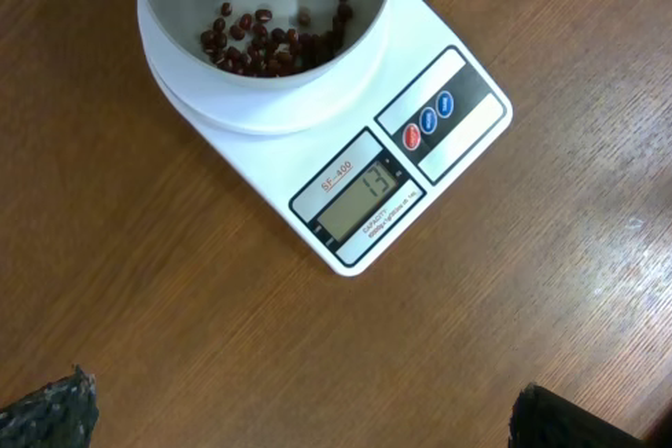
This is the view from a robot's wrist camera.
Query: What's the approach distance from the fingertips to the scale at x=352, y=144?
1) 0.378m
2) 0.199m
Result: 2
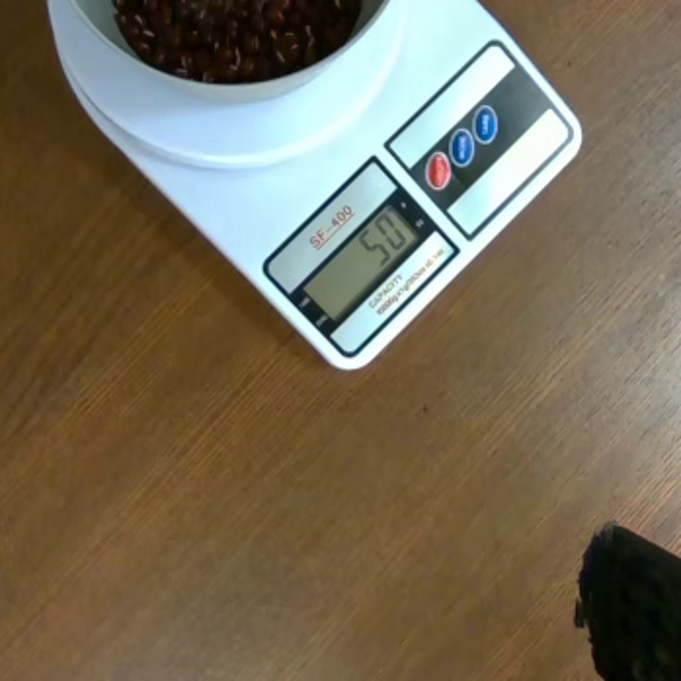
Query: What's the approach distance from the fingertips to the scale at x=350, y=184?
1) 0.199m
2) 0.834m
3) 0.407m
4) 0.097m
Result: 1
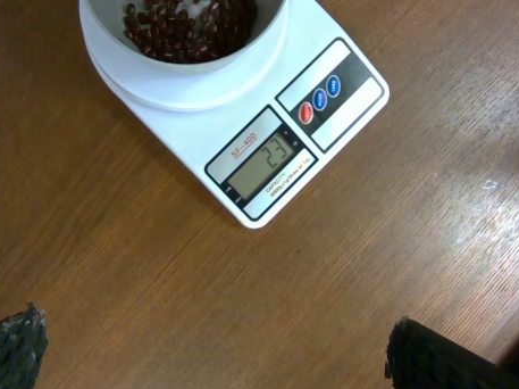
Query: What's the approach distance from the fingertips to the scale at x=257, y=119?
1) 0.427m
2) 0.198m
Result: 2
